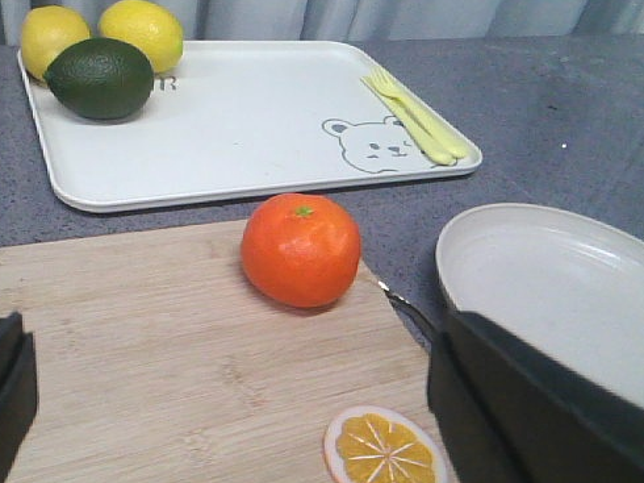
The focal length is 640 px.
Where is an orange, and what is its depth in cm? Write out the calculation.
Position in the image: (301, 241)
Endpoints: (244, 237), (358, 262)
Size in pixels = √((358 − 244)² + (262 − 237)²) = 117 px
Physical size ≈ 6.6 cm
Distance from the camera = focal length × physical size ÷ size in pixels = 640 × 6.6 ÷ 117 = 36.1 cm
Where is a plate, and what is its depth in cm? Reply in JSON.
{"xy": [557, 277], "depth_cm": 46.1}
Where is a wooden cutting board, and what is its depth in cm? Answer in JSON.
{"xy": [193, 392], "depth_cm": 32.2}
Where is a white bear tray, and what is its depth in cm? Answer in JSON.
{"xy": [251, 119], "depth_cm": 58.7}
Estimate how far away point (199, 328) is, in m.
0.36
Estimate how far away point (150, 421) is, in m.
0.30
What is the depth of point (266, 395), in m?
0.33
